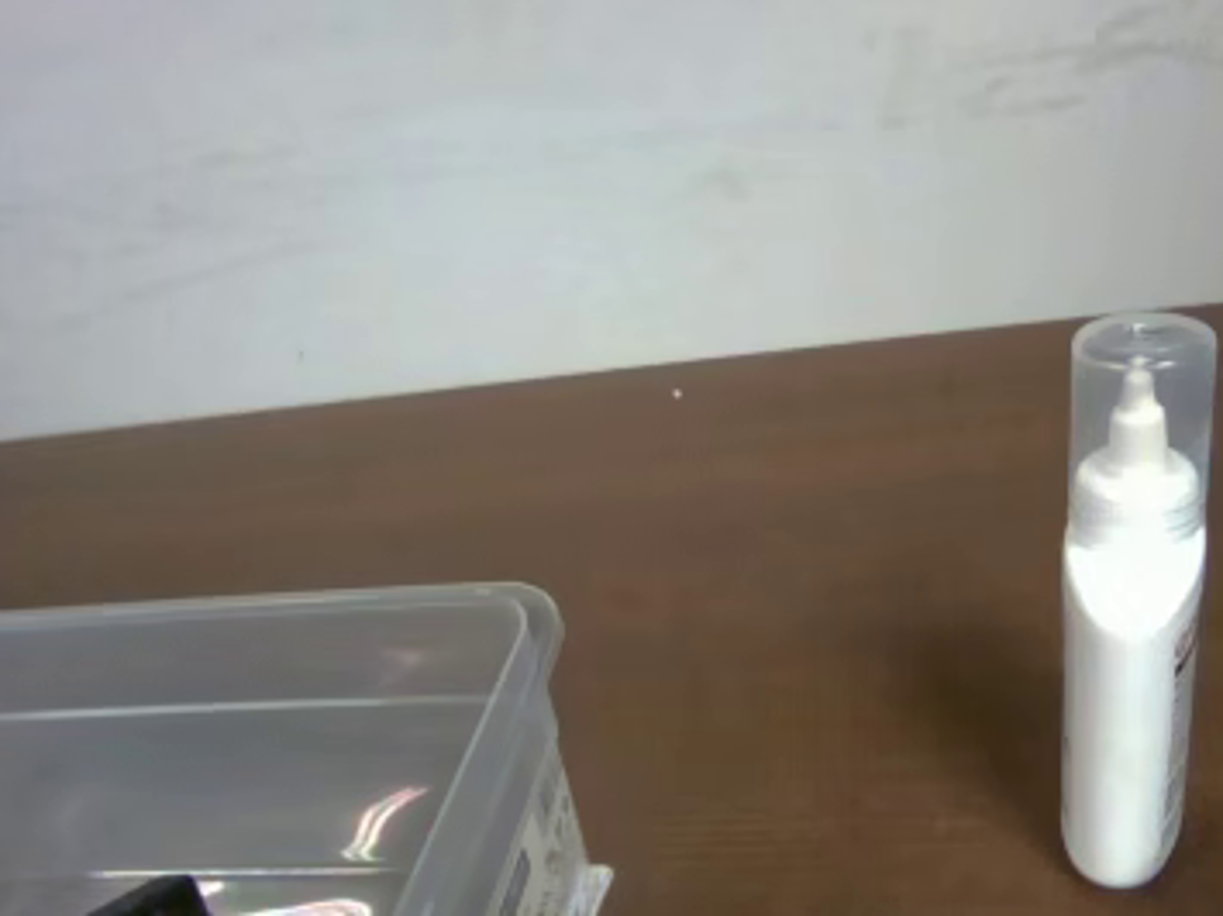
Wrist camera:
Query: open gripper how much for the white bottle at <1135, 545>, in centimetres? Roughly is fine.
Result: Around 3 centimetres across.
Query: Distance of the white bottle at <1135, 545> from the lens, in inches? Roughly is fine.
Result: 10 inches, roughly.
